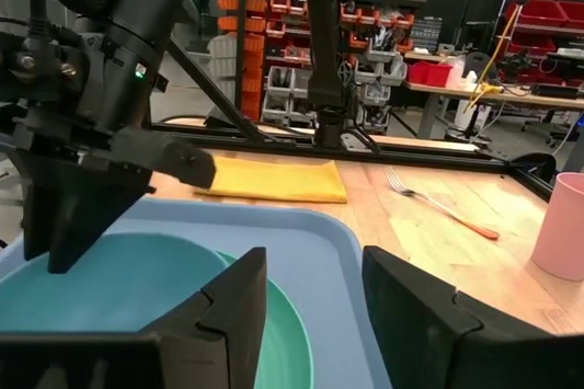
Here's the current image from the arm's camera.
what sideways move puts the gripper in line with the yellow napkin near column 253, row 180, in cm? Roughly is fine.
5 cm to the left

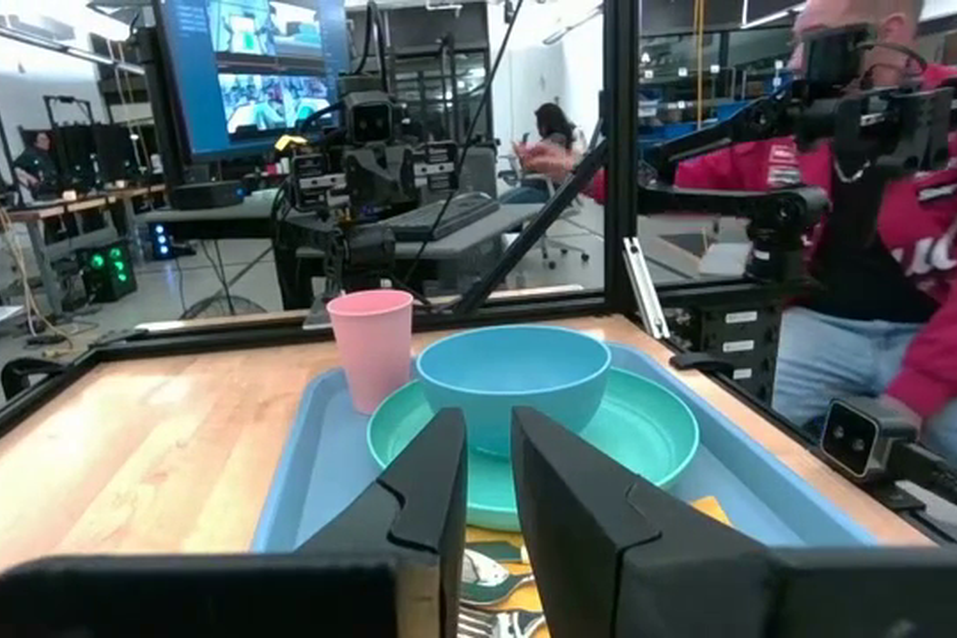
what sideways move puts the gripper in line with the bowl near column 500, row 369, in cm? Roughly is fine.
5 cm to the right

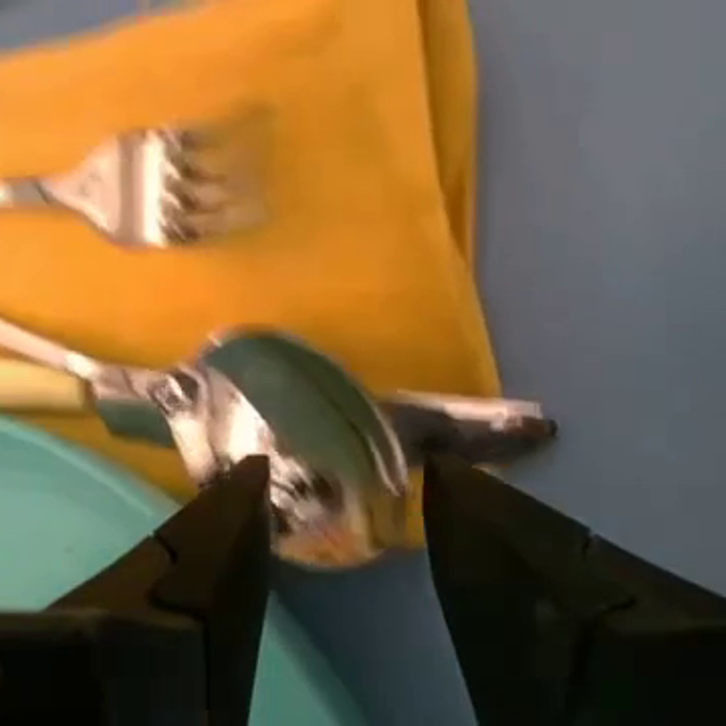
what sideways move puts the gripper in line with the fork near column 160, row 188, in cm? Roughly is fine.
4 cm to the left

